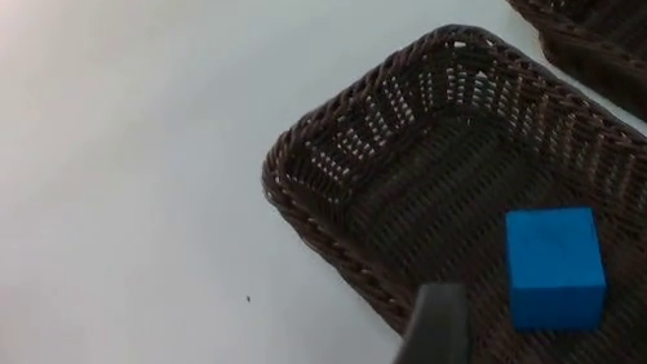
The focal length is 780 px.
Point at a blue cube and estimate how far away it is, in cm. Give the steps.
Location: (555, 265)
Edges: (553, 208), (559, 330)
Span in pixels = sqrt((559 - 553)^2 + (330 - 208)^2) = 122 px
Actual span: about 7.0 cm
Depth = focal length * actual span / span in pixels = 780 * 7.0 / 122 = 44.8 cm
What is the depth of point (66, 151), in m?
0.583
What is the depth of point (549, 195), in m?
0.517
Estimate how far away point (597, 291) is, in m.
0.423
